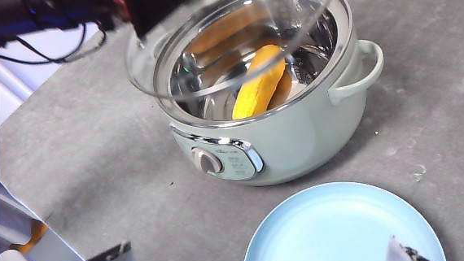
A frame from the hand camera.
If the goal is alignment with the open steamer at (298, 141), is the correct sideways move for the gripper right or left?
Right.
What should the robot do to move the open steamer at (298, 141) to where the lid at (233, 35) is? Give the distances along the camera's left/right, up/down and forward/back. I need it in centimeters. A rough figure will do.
8 centimetres left / 15 centimetres up / 11 centimetres forward.
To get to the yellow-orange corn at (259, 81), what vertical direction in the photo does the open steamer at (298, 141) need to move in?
Up.
